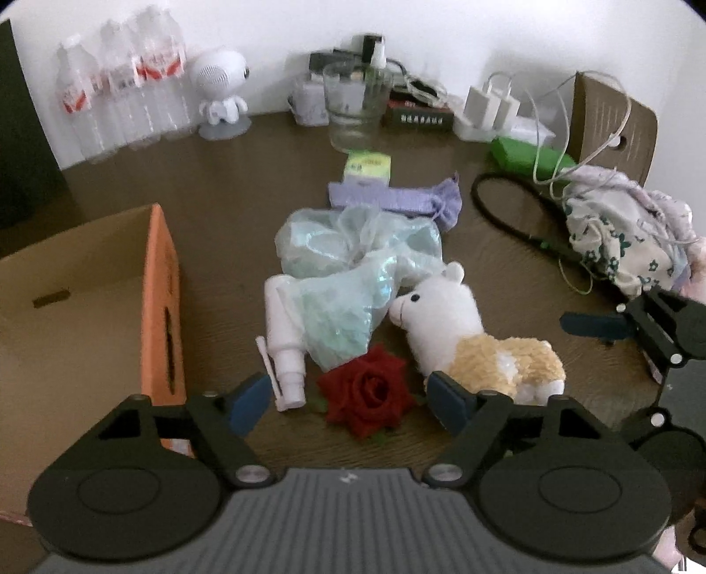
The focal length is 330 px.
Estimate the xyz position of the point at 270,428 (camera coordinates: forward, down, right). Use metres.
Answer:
(0.205, 0.087, -0.054)

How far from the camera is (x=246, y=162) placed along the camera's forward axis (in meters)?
0.376

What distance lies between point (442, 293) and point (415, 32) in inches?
18.44

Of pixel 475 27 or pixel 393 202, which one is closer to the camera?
pixel 393 202

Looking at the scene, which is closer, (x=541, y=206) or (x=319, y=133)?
(x=541, y=206)

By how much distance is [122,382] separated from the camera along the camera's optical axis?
20.6 cm

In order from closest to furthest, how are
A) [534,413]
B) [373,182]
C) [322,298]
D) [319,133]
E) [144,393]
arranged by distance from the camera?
[534,413] < [144,393] < [322,298] < [373,182] < [319,133]

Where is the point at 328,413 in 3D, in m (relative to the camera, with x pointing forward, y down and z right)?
(0.203, 0.074, -0.014)

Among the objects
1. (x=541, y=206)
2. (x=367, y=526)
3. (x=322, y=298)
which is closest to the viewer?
(x=367, y=526)

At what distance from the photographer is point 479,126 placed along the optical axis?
0.427 m

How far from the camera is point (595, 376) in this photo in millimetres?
242

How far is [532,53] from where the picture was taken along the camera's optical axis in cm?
45.2

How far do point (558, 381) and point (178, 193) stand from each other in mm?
415

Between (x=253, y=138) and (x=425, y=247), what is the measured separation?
308 millimetres

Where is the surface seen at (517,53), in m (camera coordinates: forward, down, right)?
(0.453, -0.477, 0.325)

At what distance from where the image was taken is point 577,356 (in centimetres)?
25.4

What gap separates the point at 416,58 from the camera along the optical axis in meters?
0.447

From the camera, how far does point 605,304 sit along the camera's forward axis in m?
0.293

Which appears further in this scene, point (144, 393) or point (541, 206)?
point (541, 206)

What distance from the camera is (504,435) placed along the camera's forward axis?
7.7cm

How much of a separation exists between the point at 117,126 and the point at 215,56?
0.192 m

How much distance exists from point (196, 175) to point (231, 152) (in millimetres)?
61

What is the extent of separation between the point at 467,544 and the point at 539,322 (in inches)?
11.09
